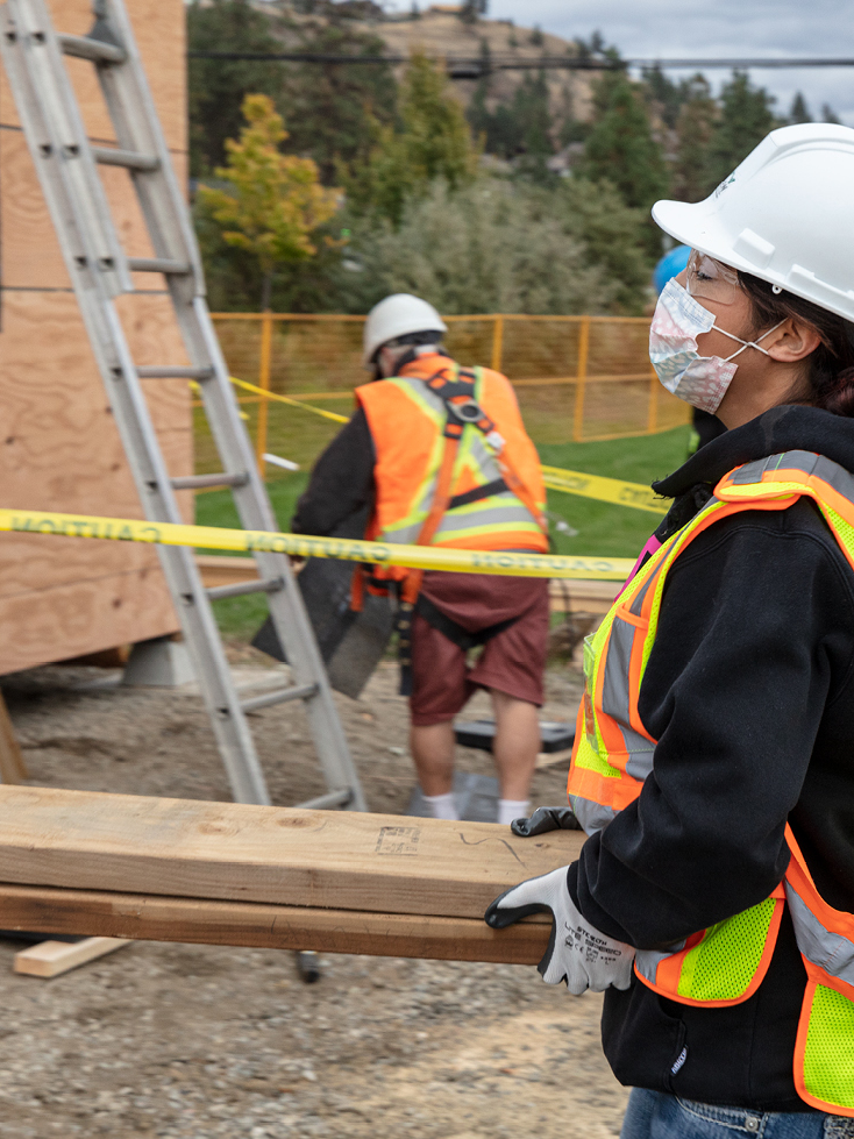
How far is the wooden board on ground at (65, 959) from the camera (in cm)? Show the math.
Endpoints: (13, 967), (131, 941)
Real size ~ 36.4 cm
Size in pixels = sqrt((131 - 13)**2 + (967 - 941)**2) = 121 px
Focal length ~ 1420 px
Distance from the camera = focal length * real size / size in pixels = 1420 * 36.4 / 121 = 427.2 cm
